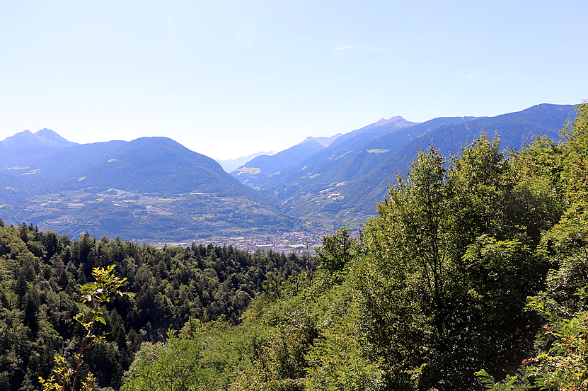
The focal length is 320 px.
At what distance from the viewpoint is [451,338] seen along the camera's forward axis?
17.1m

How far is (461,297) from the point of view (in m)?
17.4

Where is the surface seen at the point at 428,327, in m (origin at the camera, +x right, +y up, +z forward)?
(7.57, -7.42, 17.67)

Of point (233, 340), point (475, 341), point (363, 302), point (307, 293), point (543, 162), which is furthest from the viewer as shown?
point (233, 340)

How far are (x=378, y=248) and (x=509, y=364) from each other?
917 centimetres

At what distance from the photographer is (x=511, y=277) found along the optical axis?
17682 mm

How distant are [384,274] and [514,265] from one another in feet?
22.7

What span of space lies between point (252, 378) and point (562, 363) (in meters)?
27.3

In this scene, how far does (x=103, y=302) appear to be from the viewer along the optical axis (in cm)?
490

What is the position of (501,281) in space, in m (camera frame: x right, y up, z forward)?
(11.83, -4.90, 17.80)

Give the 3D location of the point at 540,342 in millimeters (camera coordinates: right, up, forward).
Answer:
(11187, -6646, 14119)

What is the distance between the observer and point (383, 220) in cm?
2293

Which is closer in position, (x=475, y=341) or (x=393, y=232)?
(x=475, y=341)

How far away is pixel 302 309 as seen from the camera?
123 ft

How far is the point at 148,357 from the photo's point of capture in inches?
2208

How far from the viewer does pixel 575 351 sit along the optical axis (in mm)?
9564

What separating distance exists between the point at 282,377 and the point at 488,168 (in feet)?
78.6

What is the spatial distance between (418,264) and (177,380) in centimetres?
1789

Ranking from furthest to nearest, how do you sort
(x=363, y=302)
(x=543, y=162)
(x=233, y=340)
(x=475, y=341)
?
(x=233, y=340)
(x=543, y=162)
(x=363, y=302)
(x=475, y=341)

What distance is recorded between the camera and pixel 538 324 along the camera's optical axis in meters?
17.1

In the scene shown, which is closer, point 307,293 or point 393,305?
point 393,305

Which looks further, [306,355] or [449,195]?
[306,355]

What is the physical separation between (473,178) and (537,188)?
18.2 ft
